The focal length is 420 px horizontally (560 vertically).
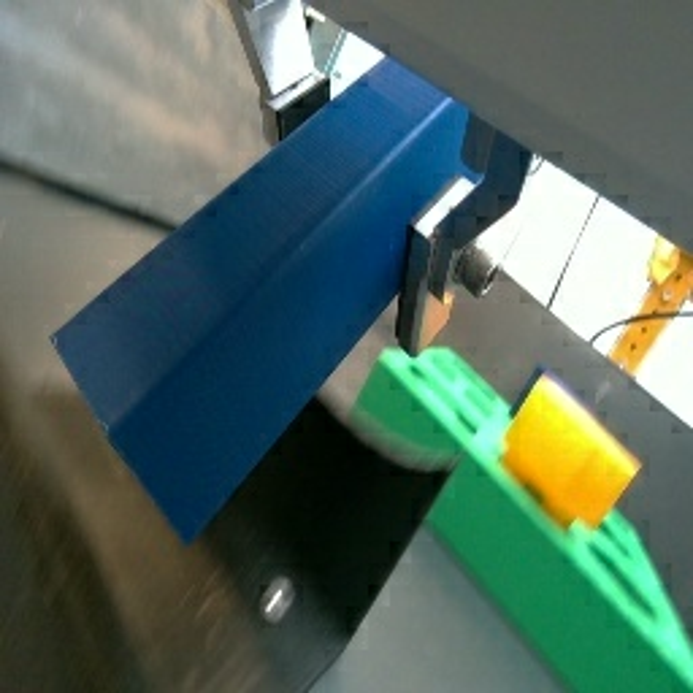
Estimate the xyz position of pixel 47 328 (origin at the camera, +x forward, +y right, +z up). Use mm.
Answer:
(190, -132, 6)

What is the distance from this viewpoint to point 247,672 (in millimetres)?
128

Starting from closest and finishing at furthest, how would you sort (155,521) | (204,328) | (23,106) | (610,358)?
(204,328), (155,521), (23,106), (610,358)

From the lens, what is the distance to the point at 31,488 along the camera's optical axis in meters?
0.129

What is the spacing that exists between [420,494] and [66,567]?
0.360ft

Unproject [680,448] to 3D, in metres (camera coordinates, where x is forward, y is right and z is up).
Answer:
(0.459, 0.375, -0.084)

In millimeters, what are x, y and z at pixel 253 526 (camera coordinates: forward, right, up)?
(171, -35, -55)

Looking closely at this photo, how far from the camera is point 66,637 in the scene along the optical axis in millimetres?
107

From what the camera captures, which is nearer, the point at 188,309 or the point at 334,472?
the point at 188,309

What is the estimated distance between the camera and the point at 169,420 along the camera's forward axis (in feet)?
0.276

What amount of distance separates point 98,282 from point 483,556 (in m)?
0.264

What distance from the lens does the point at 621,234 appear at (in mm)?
1614

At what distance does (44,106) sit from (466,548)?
0.356 meters

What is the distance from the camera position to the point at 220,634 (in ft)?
0.431

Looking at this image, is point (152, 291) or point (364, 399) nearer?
point (152, 291)

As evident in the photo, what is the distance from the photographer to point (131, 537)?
13.6 centimetres

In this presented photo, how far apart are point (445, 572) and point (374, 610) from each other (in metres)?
0.077

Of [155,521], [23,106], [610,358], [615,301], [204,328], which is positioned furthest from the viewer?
[615,301]

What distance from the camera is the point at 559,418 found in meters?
0.257

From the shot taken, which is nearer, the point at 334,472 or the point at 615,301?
the point at 334,472

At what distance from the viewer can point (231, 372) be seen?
0.298 feet

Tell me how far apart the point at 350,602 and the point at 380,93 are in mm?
133

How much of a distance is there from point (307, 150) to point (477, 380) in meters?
0.392
